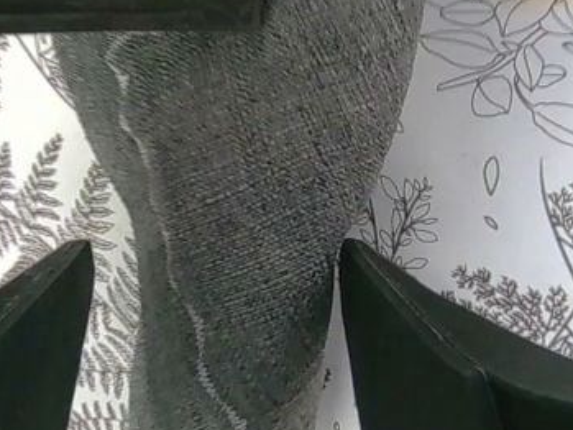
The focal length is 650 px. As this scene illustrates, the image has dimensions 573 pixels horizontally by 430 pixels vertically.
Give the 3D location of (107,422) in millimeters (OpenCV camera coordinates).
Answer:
(-60, 69, 214)

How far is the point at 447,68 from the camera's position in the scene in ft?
0.487

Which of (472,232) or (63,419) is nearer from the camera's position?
(63,419)

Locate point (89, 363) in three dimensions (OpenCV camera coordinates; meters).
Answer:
(-0.065, 0.049, 0.209)

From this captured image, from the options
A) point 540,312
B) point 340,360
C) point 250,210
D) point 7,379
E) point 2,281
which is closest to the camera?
point 7,379

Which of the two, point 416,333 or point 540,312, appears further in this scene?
point 540,312

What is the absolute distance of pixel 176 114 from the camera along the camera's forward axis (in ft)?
0.445

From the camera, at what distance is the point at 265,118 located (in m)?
0.134

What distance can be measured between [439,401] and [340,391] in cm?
10.0

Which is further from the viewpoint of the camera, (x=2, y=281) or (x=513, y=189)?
(x=2, y=281)

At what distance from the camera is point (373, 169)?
146 millimetres

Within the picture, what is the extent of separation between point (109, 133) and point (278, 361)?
2.55 inches

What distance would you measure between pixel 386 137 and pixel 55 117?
3.97 inches

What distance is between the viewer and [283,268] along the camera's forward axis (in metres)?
0.143

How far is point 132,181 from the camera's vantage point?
0.147 metres

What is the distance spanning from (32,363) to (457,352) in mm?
64

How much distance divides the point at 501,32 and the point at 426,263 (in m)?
0.057

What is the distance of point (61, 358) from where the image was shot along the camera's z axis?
0.388 ft

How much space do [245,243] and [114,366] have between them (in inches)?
3.60

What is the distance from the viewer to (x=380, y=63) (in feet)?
0.441

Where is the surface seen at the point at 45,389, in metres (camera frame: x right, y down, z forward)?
(-0.041, 0.030, 0.108)

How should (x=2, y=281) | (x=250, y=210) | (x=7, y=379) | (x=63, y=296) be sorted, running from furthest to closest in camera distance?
(x=2, y=281) > (x=250, y=210) > (x=63, y=296) > (x=7, y=379)

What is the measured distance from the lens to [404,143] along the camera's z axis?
0.157 m
